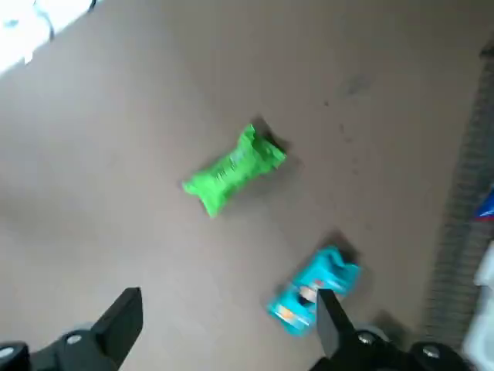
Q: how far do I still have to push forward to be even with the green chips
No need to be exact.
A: approximately 20 centimeters
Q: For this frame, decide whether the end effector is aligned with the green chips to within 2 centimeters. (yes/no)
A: no
